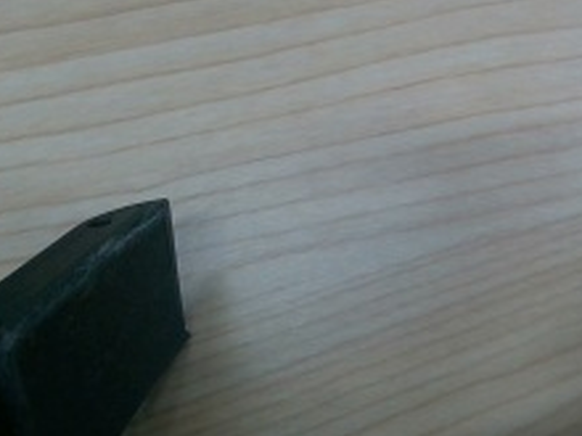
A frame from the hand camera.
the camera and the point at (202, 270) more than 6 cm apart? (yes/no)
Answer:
Yes
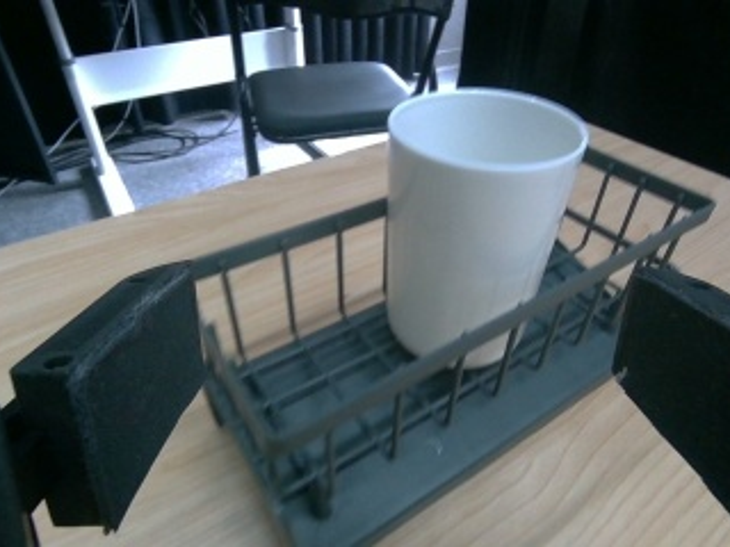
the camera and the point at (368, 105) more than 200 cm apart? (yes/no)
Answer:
No
